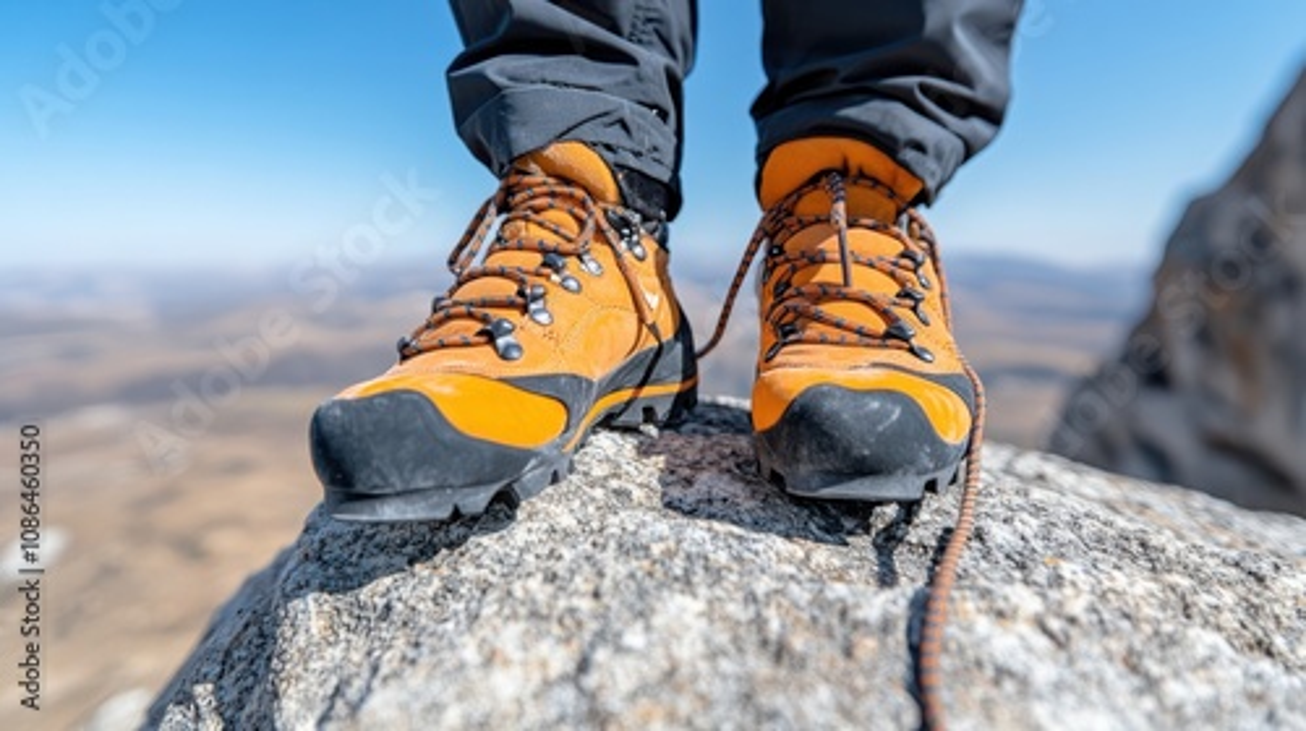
The distance from the black rubber sole seen at (500, 489) to the left hiking boot seen at (515, 353) is 8 cm.
The range from the camera to the left hiking boot seen at (515, 353) is 50 cm.
Looking at the black rubber sole seen at (500, 489) and pixel (816, 264), the one further back is pixel (816, 264).
